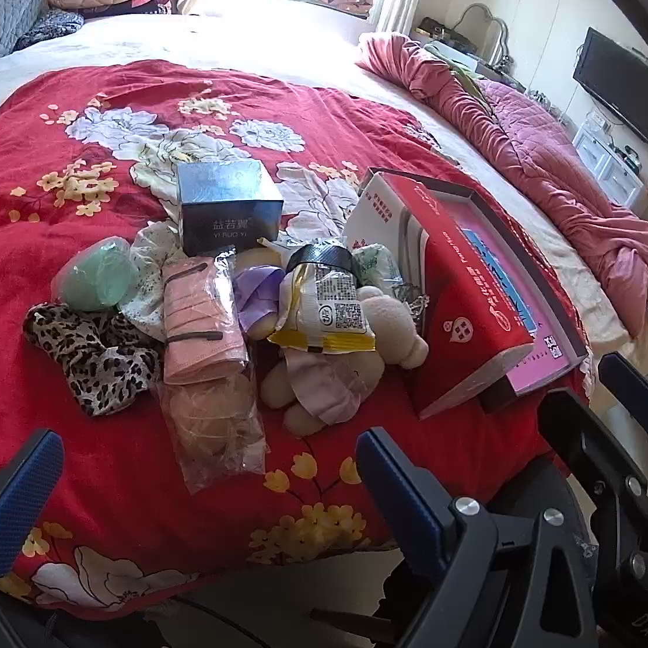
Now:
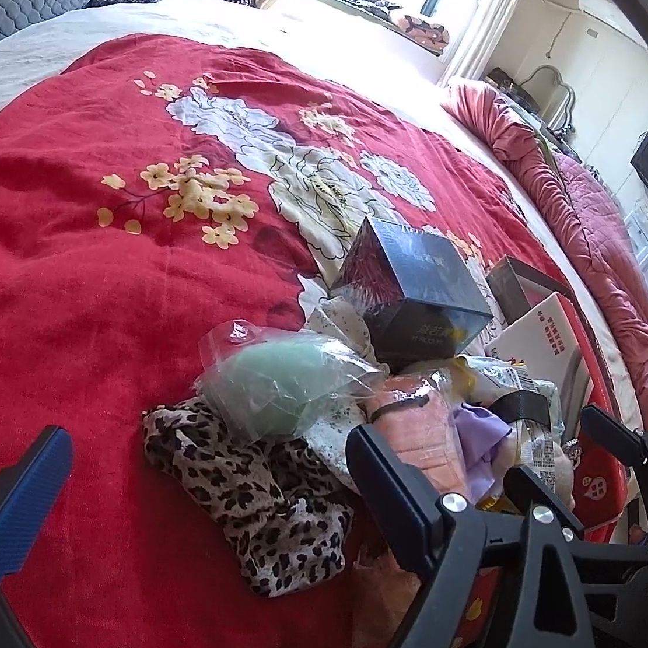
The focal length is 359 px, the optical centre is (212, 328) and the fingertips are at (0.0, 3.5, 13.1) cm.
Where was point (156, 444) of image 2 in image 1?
[27, 326]
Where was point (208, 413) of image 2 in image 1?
[58, 303]
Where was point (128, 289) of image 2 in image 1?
[20, 250]
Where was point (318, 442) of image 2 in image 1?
[127, 309]
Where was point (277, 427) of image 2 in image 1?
[87, 297]
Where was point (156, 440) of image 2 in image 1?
[26, 323]
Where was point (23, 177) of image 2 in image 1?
out of view
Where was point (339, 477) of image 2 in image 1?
[138, 327]
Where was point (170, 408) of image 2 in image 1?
[37, 305]
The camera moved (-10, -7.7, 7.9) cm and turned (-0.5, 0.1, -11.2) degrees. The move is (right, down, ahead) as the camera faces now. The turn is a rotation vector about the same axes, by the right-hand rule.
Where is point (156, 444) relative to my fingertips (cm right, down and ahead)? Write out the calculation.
Same point in image 1: (27, 326)
Lens distortion: too large to triangulate
Depth ~ 13.9 cm
Right of the camera ~ -2.3 cm
Down from the camera ~ 4.7 cm
From the fingertips = (right, down, depth) - fingertips = (-2.3, 4.7, 13.9) - (0.0, 3.5, 13.1) = (-2.3, 1.2, 0.8) cm
Would closing now pinch that exact spot? maybe
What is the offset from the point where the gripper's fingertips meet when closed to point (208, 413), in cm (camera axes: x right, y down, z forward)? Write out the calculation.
Same point in image 1: (58, 303)
Lens distortion: too large to triangulate
Depth ~ 15.4 cm
Right of the camera = (x - centre x) * depth / focal length = (208 - 212) * 15.4 / 359 = -0.2 cm
Down from the camera = (y - centre y) * depth / focal length = (413 - 328) * 15.4 / 359 = 3.6 cm
From the fingertips = (right, down, depth) - fingertips = (-0.2, 3.6, 15.4) - (0.0, 3.5, 13.1) = (-0.2, 0.1, 2.3) cm
Would closing now pinch that exact spot? no
